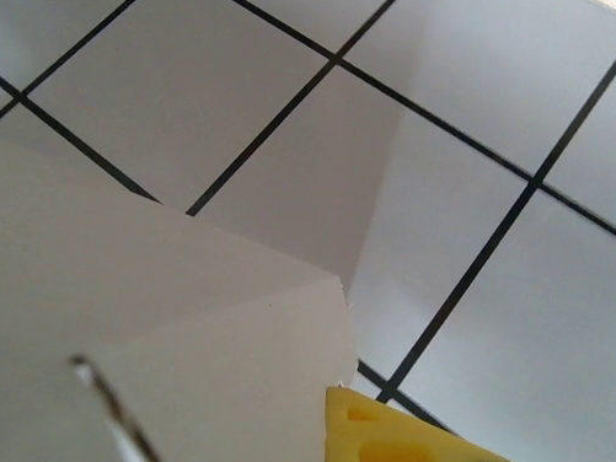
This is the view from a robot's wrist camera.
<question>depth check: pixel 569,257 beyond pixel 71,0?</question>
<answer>Nope</answer>
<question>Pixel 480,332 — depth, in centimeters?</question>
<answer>17.2 centimeters</answer>
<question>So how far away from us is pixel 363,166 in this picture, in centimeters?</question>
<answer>19.7 centimeters</answer>
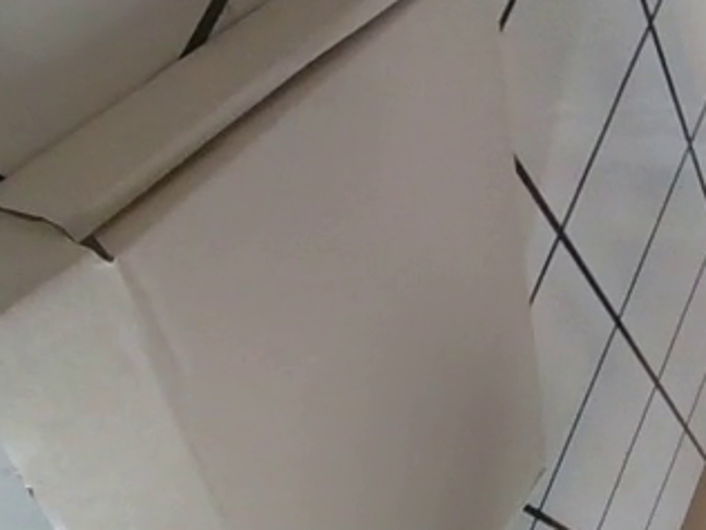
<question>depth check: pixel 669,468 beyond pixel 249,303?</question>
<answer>Yep</answer>
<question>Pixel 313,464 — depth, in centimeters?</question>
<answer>19.6 centimeters</answer>
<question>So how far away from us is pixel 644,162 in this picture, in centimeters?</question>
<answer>40.8 centimeters</answer>
